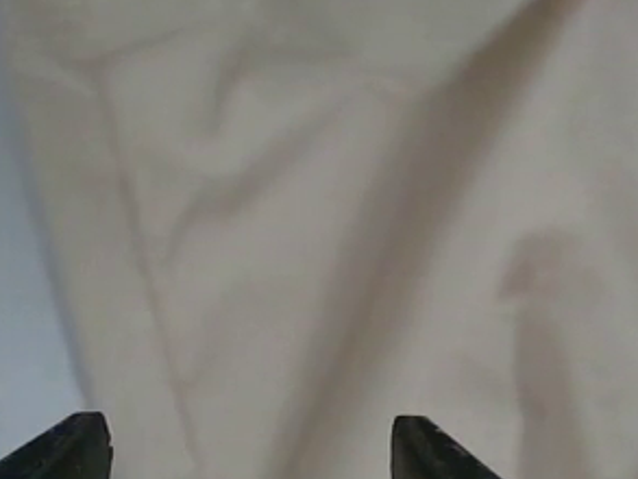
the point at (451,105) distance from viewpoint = 268 millimetres
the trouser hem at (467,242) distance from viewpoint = 276 millimetres
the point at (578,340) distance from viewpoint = 290 millimetres
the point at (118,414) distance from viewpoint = 259 millimetres
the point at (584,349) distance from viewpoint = 291 millimetres
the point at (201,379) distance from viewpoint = 263 millimetres
